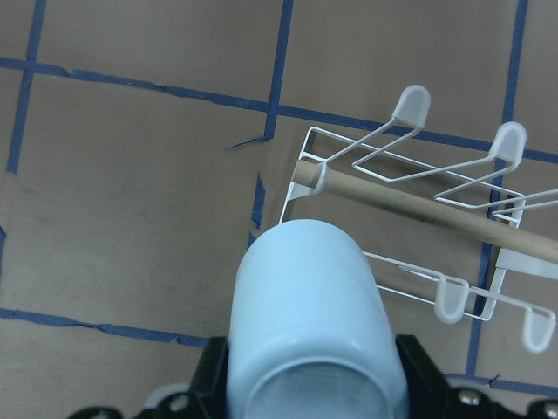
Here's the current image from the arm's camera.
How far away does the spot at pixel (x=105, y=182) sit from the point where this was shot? 39.0 cm
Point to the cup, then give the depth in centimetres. (x=308, y=305), 12.7 cm
